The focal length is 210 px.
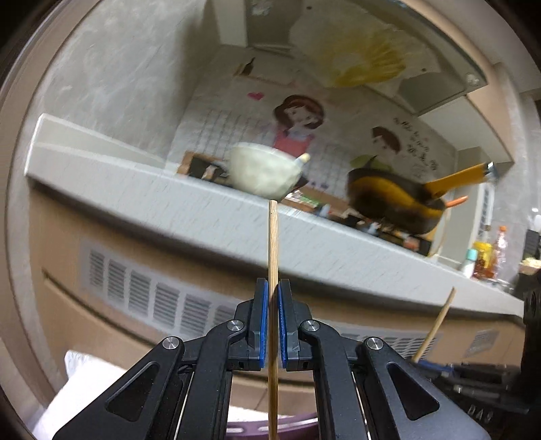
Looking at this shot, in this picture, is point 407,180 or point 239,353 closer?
point 239,353

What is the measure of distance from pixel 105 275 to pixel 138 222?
0.11 meters

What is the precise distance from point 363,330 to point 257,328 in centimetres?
21.6

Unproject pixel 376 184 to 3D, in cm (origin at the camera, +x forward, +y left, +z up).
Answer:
(43.0, -24.3, 10.3)

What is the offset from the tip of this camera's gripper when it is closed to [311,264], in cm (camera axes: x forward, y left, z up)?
(5.7, -3.7, 0.1)

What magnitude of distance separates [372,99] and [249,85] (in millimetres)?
559

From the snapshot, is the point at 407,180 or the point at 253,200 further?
the point at 407,180

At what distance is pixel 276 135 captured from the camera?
0.75 m

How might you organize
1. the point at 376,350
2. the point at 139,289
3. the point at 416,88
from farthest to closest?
1. the point at 416,88
2. the point at 139,289
3. the point at 376,350

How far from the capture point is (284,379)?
231 millimetres

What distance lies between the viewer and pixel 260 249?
18.3cm

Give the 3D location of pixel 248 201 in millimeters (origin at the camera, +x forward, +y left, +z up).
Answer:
(178, 20, 23)

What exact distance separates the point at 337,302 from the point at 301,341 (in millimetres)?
165

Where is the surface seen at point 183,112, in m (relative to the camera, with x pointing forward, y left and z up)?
(0.706, 0.362, 0.480)

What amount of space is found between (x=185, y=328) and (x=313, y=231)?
18.6 cm

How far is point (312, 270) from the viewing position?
0.619 ft

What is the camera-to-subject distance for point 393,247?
193 mm

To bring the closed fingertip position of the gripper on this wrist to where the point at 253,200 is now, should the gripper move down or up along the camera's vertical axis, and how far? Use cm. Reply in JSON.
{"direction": "up", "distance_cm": 6.0}

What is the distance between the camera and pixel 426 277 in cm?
19.9

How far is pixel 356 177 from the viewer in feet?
1.63

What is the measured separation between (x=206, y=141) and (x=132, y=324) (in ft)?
2.33

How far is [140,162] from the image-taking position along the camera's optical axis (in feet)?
1.76

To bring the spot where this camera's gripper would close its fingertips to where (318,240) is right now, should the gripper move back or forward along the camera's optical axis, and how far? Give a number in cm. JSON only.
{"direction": "forward", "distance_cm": 5.5}

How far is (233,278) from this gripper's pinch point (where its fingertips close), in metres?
0.09

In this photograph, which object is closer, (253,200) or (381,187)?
(253,200)

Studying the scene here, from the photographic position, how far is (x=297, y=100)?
734mm

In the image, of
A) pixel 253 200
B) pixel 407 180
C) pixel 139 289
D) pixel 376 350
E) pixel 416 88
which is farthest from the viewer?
pixel 416 88
